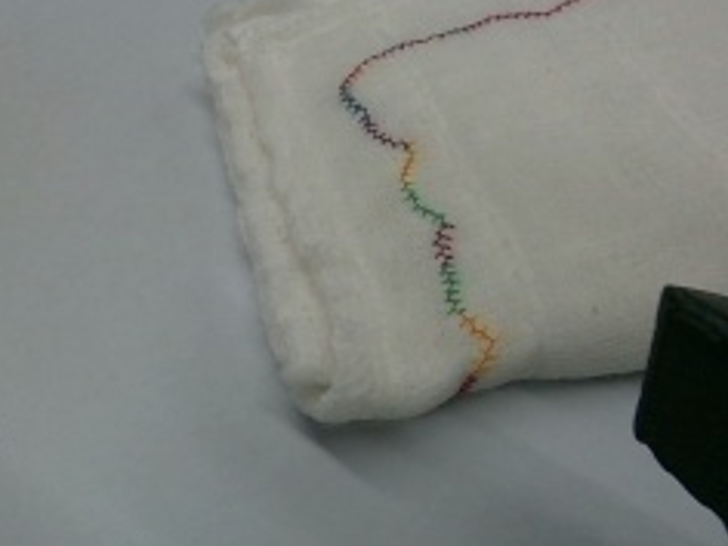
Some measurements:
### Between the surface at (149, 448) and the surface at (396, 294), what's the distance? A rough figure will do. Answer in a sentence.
The actual distance between the surface at (149, 448) and the surface at (396, 294) is close to 6 centimetres.

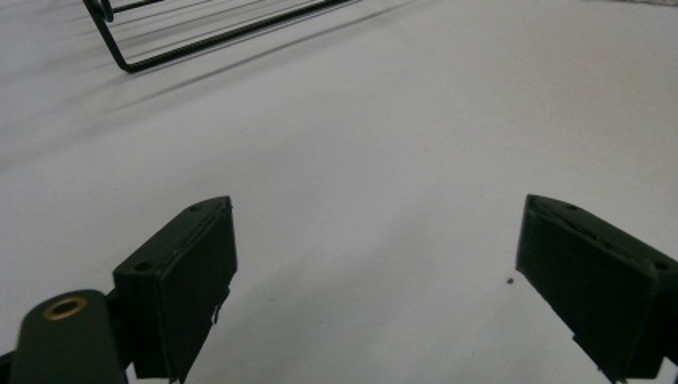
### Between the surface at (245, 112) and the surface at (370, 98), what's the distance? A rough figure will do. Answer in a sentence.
The actual distance between the surface at (245, 112) and the surface at (370, 98) is close to 7 centimetres.

